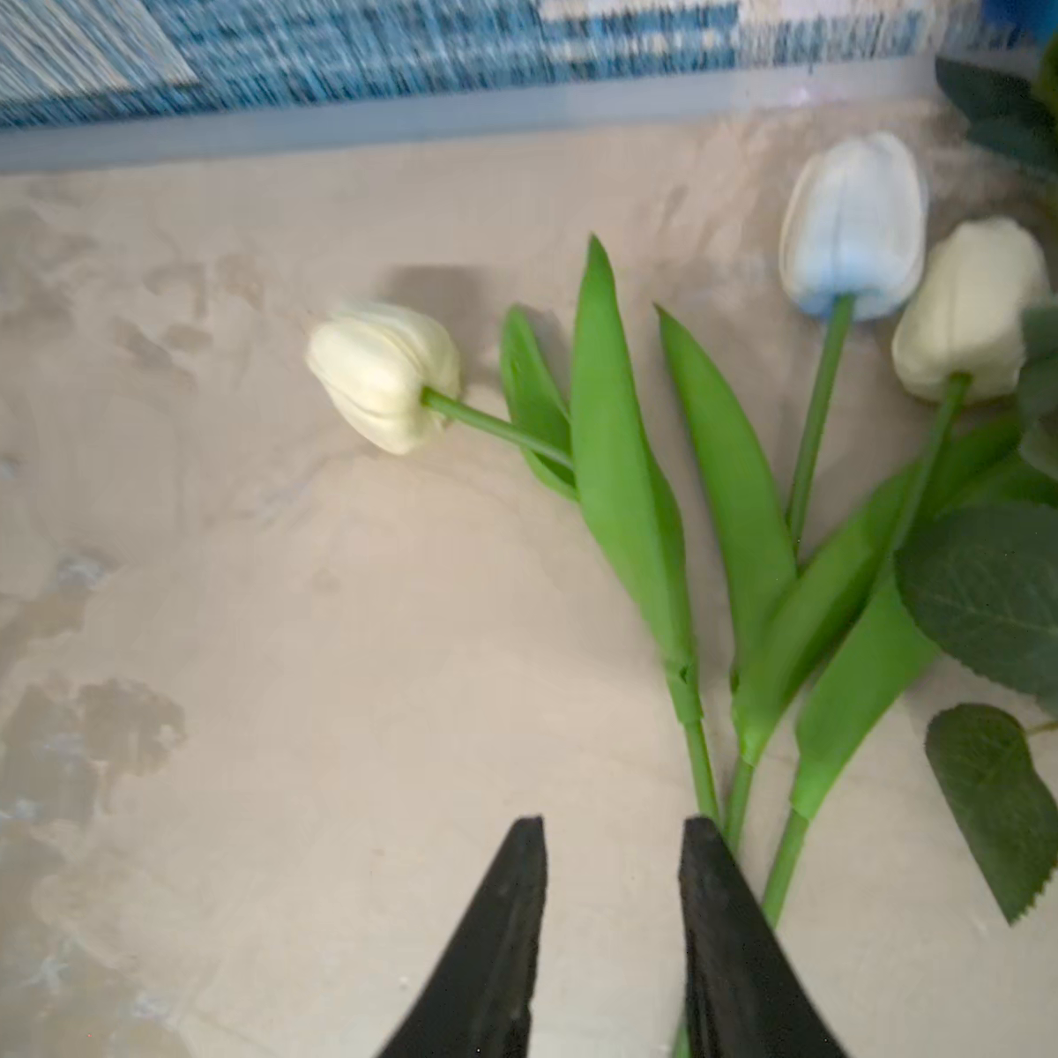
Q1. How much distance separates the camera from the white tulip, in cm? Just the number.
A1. 15.5

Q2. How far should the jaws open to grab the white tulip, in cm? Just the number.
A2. 3.7

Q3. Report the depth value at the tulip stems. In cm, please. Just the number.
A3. 15.3

